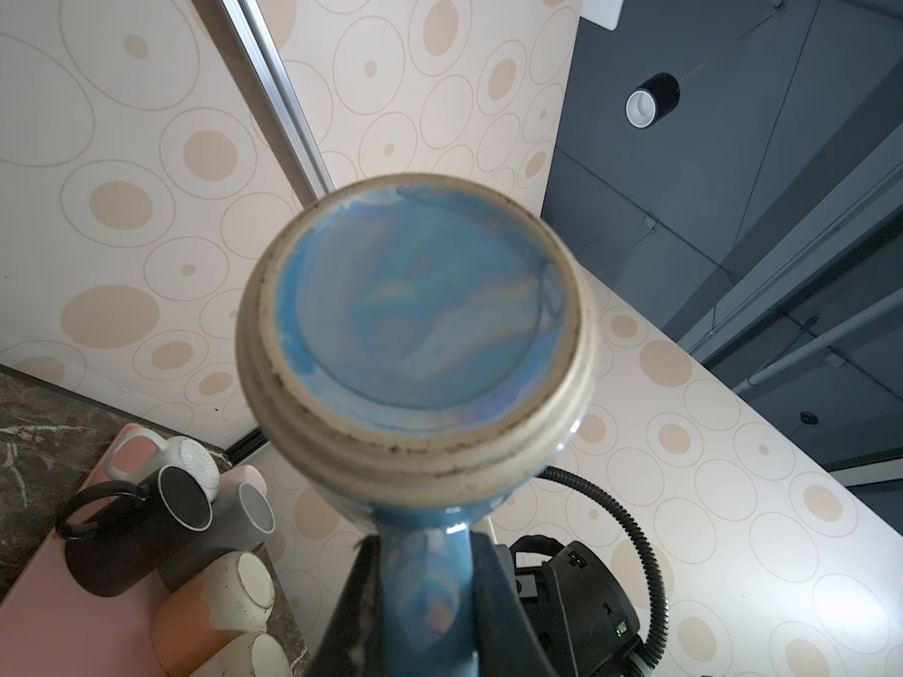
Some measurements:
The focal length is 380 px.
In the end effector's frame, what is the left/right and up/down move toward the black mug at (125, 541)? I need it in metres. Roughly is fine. Left: 0.29 metres, down: 0.24 metres
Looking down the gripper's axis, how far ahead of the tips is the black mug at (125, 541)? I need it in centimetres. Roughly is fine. 19 centimetres
